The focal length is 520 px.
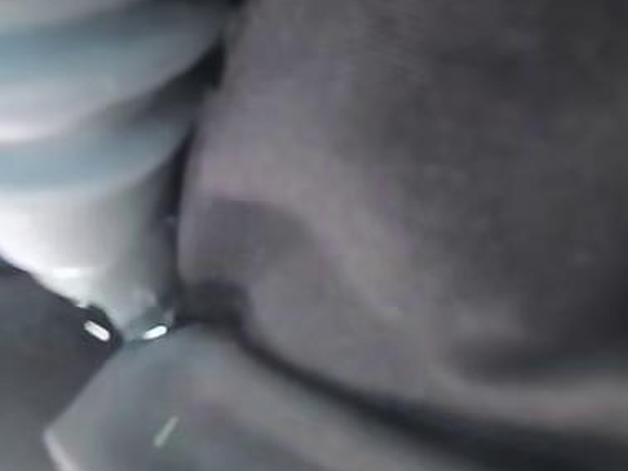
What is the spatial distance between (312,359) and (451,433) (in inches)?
0.80

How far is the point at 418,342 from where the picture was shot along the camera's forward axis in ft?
0.227

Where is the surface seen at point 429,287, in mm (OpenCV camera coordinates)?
(15, 6, 67)

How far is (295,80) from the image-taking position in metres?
0.067

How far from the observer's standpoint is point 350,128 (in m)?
0.065

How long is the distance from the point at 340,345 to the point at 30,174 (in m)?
0.048

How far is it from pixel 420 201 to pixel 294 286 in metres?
0.022

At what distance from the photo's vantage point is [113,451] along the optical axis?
80 millimetres

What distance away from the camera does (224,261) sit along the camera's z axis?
0.079m

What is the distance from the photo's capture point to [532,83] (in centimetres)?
6.1

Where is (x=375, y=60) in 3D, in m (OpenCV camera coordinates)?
(0.007, -0.021, 0.063)

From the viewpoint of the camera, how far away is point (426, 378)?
0.070m

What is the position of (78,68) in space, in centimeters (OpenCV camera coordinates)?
(-2.8, -2.0, 6.1)

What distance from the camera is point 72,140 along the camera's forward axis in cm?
6.7

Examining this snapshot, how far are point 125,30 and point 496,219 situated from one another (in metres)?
0.051

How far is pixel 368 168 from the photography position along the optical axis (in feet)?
0.215
